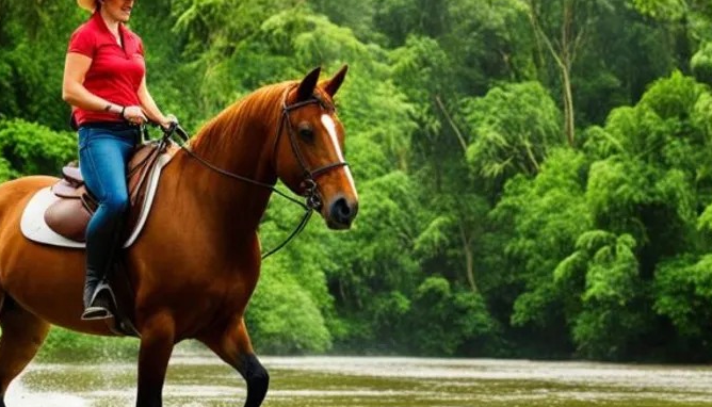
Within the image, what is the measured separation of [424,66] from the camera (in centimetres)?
7396

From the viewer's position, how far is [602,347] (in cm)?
5844

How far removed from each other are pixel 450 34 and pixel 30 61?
1666 inches

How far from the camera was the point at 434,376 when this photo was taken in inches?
1377

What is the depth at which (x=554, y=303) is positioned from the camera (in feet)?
217

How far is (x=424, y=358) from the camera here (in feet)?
217

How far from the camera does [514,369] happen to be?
4382cm

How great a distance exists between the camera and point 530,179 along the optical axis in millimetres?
70599

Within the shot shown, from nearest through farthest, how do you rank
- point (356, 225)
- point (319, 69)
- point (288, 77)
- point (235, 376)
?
point (319, 69), point (235, 376), point (288, 77), point (356, 225)

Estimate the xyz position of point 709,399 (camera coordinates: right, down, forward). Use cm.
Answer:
(503, 279, 2325)

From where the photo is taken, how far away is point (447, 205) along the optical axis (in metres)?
73.2

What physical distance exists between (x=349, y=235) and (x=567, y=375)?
30224 millimetres

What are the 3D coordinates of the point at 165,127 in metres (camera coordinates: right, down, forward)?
(-1.15, -0.46, 10.04)

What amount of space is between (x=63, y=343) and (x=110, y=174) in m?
25.1

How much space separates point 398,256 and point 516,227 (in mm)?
5681

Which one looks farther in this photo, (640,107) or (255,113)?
(640,107)

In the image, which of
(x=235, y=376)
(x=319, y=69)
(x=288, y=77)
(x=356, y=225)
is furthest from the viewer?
(x=356, y=225)

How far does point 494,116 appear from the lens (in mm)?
70780

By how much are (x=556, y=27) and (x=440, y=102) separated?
632cm

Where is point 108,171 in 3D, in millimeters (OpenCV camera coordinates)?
(-1466, -193, 9811)

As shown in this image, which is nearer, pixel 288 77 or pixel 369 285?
pixel 288 77

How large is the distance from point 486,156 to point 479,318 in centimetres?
700

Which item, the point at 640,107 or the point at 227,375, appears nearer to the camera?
the point at 227,375
